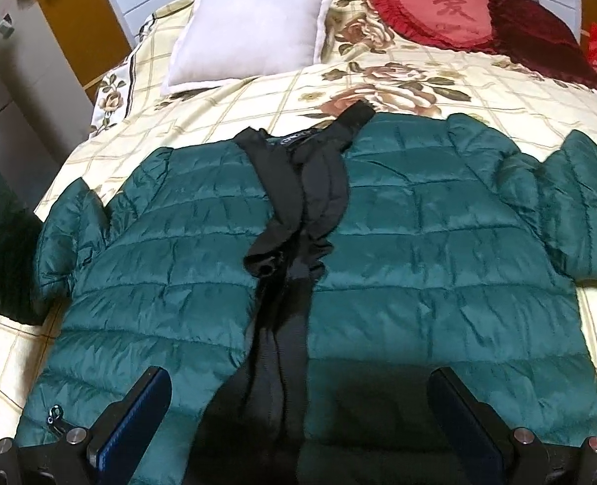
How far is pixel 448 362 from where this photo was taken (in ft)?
0.475

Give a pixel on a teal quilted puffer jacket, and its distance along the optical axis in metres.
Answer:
(416, 249), 0.202 metres

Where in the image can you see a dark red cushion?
(534,27)

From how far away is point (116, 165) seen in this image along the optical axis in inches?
19.54

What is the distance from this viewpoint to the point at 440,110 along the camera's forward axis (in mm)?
371

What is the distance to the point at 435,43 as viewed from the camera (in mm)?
712

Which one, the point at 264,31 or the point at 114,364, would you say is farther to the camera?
the point at 264,31

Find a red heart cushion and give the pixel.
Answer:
[440,12]

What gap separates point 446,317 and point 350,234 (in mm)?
93

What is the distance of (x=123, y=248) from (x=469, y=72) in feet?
2.135

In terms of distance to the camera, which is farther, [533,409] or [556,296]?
[556,296]

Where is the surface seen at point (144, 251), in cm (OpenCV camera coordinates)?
(-14.2, 0.5, 25.7)

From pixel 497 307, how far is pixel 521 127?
32.4 centimetres

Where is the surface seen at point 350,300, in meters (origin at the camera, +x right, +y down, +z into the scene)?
(0.033, 0.035, 0.184)

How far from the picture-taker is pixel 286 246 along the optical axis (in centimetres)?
21.6

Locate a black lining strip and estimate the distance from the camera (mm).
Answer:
[292,239], 219 mm

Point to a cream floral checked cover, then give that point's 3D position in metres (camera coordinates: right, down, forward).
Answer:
(391,81), at (0.160, -0.286, 0.463)

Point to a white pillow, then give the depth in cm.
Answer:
(253, 27), 59.2 cm

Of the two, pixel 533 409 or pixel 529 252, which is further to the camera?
pixel 529 252

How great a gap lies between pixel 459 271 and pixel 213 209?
8.40 inches

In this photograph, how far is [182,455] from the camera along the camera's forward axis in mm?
131

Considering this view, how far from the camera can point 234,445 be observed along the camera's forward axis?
0.441 feet

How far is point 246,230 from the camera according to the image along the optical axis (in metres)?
0.250
